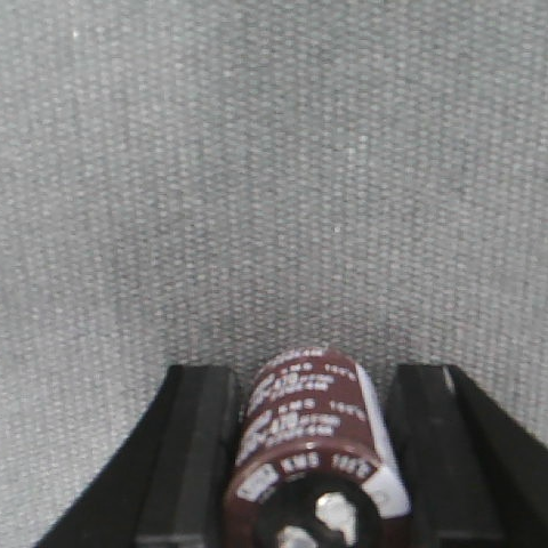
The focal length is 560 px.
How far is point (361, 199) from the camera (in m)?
0.117
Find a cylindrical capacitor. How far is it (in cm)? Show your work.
Location: (316, 482)
Opposite edges: (240, 447), (391, 447)
Size in pixels = 391 - 240 = 151 px
Real size ≈ 2.3 cm
Depth = focal length × real size / size in pixels = 560 × 2.3 / 151 = 8.5 cm
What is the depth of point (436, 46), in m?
0.110
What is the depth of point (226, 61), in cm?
10.9
